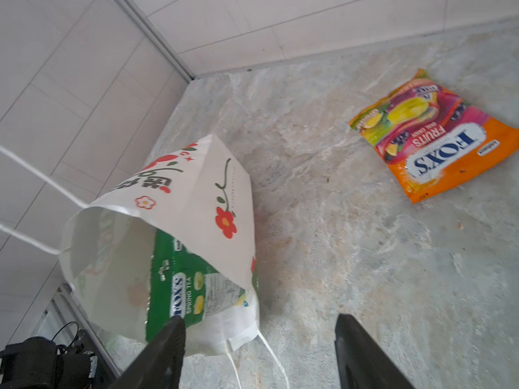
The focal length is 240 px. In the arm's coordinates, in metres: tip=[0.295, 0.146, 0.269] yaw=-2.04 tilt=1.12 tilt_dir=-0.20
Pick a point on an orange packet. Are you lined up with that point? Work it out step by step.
Orange packet: at (439, 141)
Where the gripper would land if lowered vertically: (363, 349)
Error right in the picture ≈ 0.153 m
Error up in the picture ≈ 0.216 m
Picture right, in the arm's axes = (cos(yaw), sin(yaw)) = (cos(-2.04), sin(-2.04)) = (-0.452, -0.892)
Picture up, in the arm's axes = (-sin(yaw), cos(yaw)) = (0.892, -0.452)
Move = error right × picture right + error up × picture up = 0.153 × (-0.452, -0.892) + 0.216 × (0.892, -0.452) = (0.124, -0.234) m
New position = tip + move = (0.295, 0.146) + (0.124, -0.234) = (0.419, -0.088) m
Distance to move = √(0.124² + (-0.234)²) = 0.265 m
Lined up (within 0.02 m)? 0.265 ≥ 0.02, so no
